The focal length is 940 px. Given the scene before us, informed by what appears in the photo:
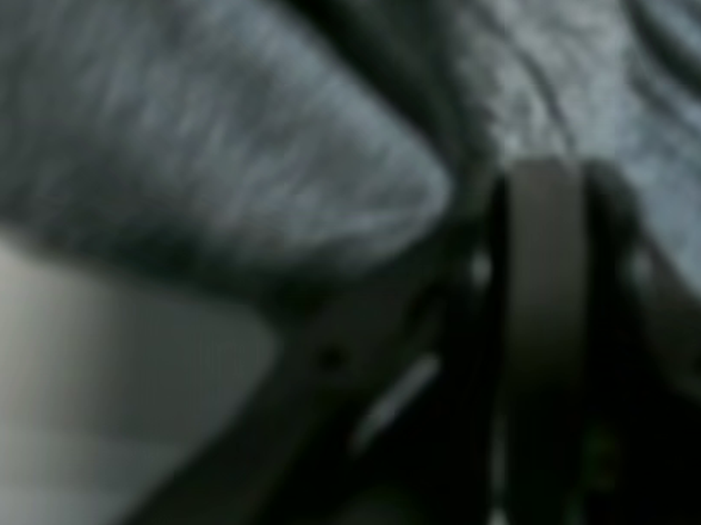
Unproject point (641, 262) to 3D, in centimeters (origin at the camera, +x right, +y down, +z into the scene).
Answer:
(3.0, 0.0, 9.4)

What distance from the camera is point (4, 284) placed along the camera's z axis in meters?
0.20

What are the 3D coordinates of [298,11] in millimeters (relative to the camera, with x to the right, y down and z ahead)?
(-11, -57, 219)

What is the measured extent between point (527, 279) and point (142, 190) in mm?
128

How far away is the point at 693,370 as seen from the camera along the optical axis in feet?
0.27

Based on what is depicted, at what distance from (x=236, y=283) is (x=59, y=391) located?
43 mm

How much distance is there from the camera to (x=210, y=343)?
21.7 cm

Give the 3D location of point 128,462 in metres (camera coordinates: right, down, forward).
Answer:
(-0.045, 0.042, 0.209)

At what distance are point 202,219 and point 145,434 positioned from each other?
48 mm

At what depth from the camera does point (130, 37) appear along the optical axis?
0.20 meters

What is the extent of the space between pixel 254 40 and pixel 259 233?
0.140 feet

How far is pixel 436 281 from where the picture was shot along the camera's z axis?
0.10 m

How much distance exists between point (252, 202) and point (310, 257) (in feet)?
0.06

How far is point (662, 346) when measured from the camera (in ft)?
0.28

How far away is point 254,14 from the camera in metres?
0.21

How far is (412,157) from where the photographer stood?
0.23 m

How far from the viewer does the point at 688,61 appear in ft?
0.89
